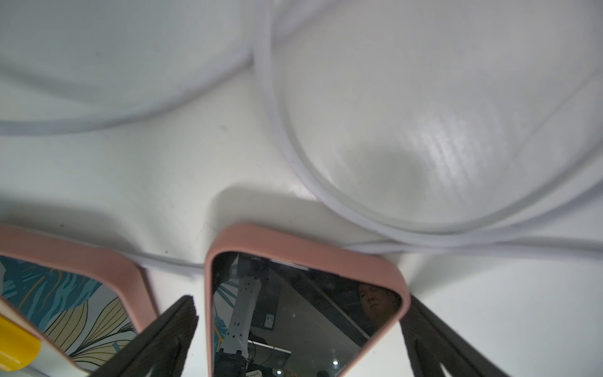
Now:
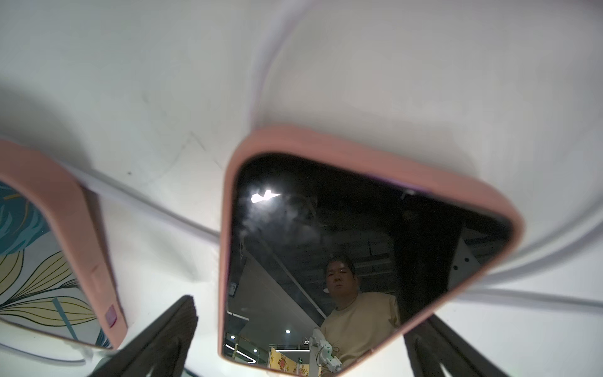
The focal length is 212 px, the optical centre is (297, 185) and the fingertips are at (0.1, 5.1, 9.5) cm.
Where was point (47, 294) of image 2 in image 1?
[109, 339]
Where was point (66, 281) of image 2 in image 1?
[123, 325]
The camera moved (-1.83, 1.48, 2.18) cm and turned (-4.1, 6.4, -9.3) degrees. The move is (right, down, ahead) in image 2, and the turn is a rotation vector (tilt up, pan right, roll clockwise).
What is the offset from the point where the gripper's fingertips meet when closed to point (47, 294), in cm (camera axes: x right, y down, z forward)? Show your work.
In image 1: (109, 339)
Lens distortion: small, but non-square pixels can throw off triangulation
Estimated depth ≈ 9.8 cm
Right of the camera ≈ -11.6 cm
Down from the camera ≈ 4.7 cm
From the fingertips = (right, down, depth) − fingertips = (-11.6, 4.7, 9.8) − (0.1, 5.1, 9.5) = (-11.7, -0.4, 0.3) cm
Between the fingers? no
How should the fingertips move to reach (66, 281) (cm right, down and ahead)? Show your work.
In image 1: (123, 325)
Lens distortion: small, but non-square pixels can throw off triangulation
Estimated depth ≈ 9.0 cm
Right of the camera ≈ -9.9 cm
Down from the camera ≈ 3.8 cm
From the fingertips = (right, down, depth) − fingertips = (-9.9, 3.8, 9.0) − (0.1, 5.1, 9.5) = (-10.0, -1.3, -0.5) cm
Between the fingers? no
